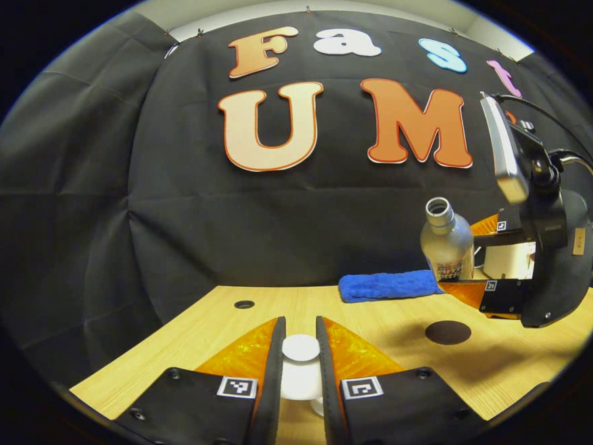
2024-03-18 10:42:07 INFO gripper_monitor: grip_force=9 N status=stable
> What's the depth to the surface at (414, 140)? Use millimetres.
Around 497 millimetres
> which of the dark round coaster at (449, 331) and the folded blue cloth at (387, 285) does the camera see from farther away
The folded blue cloth
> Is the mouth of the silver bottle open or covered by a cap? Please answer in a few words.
Open, without a cap
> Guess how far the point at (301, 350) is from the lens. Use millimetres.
Around 97 millimetres
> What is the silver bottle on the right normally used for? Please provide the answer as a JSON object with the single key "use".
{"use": "holding liquid"}
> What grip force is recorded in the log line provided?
The recorded grip force is 9 N.
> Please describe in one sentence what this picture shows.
Two robotic grippers with orange fingers are at a wooden table, one gripping a white object and the other beside a silver bottle, with a blue cloth on the table and large decorative letters on a black curtain behind.
